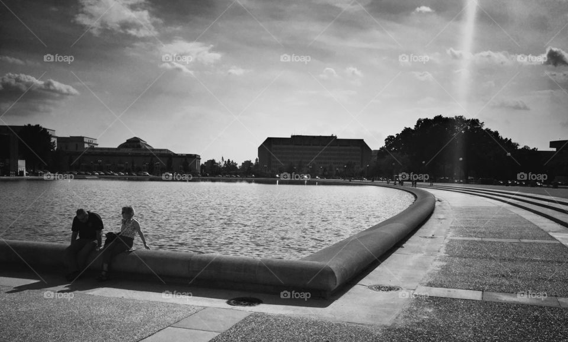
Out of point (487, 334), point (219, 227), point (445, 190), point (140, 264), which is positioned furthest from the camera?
point (445, 190)

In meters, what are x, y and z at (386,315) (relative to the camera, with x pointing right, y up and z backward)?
(1.61, -2.27, -7.01)

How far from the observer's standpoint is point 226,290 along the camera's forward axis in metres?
8.54

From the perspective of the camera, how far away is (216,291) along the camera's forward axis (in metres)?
8.48

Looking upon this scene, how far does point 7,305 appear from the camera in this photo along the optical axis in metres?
7.30

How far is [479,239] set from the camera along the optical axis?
14.9m

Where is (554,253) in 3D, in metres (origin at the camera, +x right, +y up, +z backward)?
(7.42, -2.26, -12.20)

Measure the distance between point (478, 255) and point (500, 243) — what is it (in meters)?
2.47

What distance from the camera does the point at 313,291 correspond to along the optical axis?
8.11 meters

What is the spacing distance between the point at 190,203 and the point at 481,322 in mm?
31440

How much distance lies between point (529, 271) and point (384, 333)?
5749 millimetres

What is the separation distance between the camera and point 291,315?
6984 mm

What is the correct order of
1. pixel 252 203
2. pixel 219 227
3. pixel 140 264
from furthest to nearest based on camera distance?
pixel 252 203, pixel 219 227, pixel 140 264

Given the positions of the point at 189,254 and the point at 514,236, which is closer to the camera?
the point at 189,254

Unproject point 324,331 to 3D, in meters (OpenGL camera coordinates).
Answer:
(0.57, -2.25, -6.26)

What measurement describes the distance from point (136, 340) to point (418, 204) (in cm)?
2193

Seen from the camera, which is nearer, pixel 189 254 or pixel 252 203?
pixel 189 254

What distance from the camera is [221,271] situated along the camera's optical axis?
8547mm

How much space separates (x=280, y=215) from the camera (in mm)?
27047

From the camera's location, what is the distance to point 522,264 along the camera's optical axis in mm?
10922

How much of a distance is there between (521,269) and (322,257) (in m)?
4.68

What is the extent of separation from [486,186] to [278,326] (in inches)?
2521

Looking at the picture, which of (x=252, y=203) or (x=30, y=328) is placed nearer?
(x=30, y=328)
